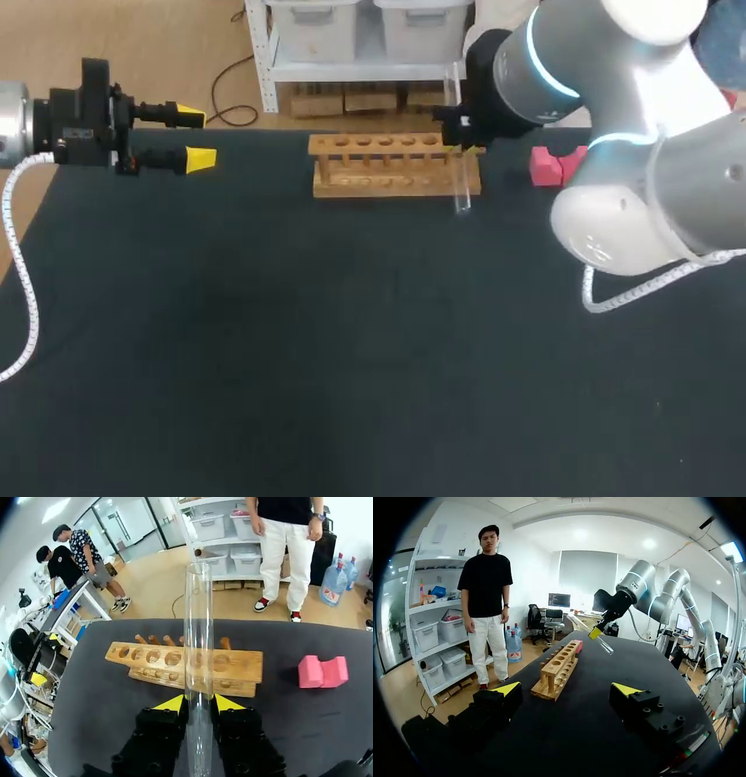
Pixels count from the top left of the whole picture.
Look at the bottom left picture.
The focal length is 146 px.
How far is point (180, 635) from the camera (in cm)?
30.4
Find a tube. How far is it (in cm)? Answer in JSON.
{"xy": [198, 620], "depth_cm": 10.3}
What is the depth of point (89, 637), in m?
0.406
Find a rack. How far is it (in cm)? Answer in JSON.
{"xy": [144, 658], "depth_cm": 18.8}
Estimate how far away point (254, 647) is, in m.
0.252
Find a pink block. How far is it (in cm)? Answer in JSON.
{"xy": [319, 672], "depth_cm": 16.6}
